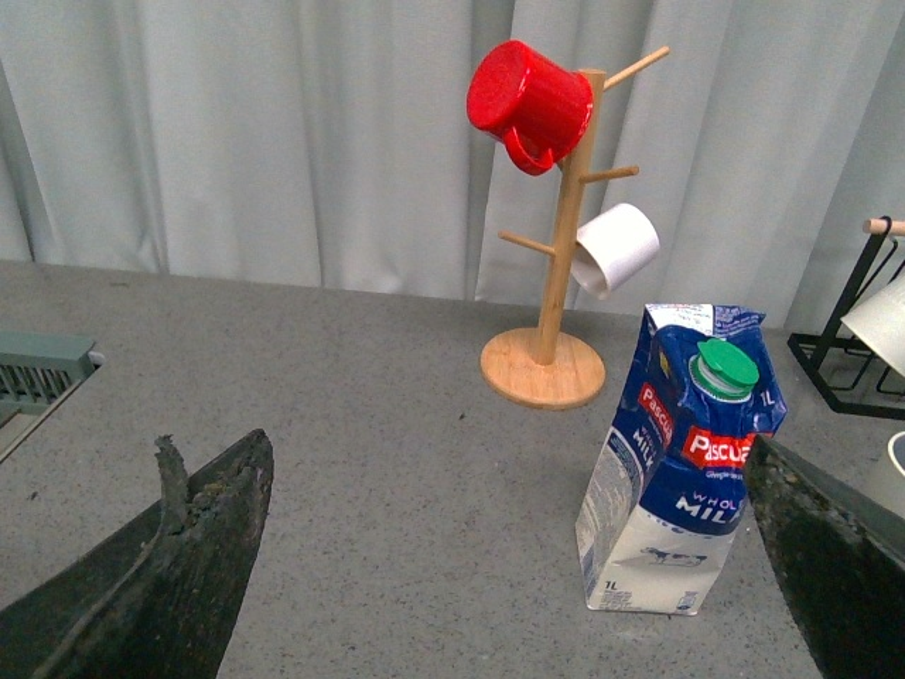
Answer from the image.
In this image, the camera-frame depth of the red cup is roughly 40.0 cm.
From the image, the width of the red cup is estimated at 9.4 cm.
